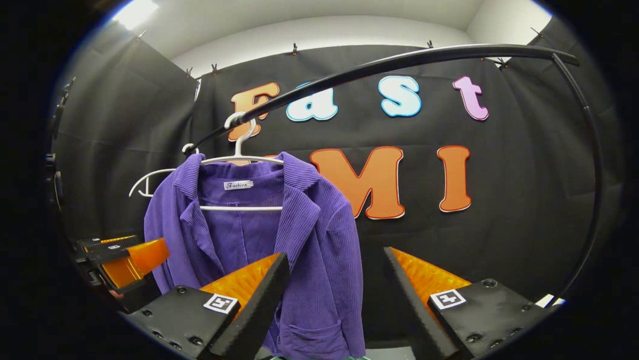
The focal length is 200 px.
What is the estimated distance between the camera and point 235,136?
37.14 inches

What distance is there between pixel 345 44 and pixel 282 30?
623 millimetres

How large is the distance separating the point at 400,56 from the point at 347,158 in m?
0.683

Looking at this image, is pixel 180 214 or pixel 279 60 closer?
pixel 180 214

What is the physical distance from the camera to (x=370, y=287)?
74.6 centimetres

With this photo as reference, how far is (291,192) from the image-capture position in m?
0.332

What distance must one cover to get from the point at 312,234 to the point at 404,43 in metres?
1.469

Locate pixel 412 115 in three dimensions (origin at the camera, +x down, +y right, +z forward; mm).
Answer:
(-344, 439, 799)

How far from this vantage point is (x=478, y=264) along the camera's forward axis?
2.117 feet

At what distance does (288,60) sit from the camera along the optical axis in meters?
0.990

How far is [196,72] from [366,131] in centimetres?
151.2

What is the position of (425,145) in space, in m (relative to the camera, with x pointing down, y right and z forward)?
(-0.171, 0.480, 0.775)

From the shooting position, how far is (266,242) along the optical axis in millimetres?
360

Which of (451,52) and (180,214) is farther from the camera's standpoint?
(180,214)

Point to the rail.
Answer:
(578, 95)

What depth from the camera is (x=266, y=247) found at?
36.0 cm

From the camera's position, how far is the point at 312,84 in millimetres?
244

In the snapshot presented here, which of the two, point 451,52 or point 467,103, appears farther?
point 467,103
